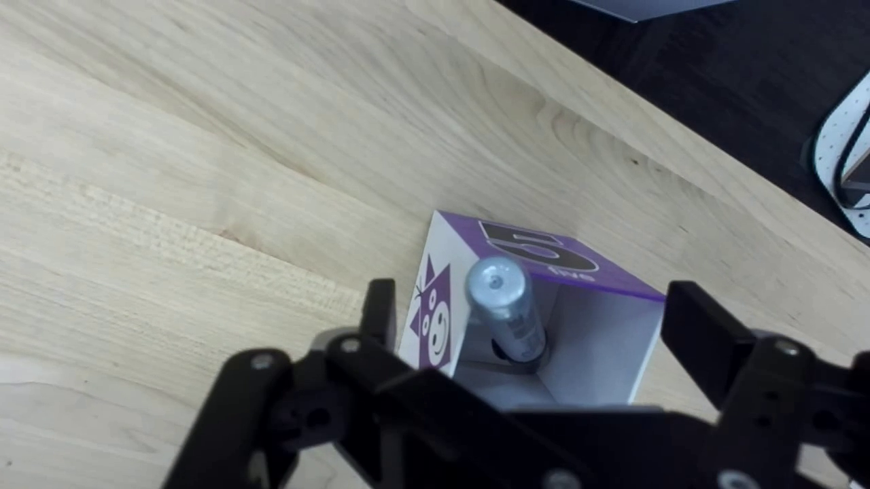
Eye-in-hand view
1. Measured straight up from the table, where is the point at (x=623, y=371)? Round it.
7 cm
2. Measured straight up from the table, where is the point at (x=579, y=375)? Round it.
4 cm
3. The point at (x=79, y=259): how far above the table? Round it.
0 cm
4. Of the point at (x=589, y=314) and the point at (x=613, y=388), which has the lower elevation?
the point at (x=589, y=314)
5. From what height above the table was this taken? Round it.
23 cm
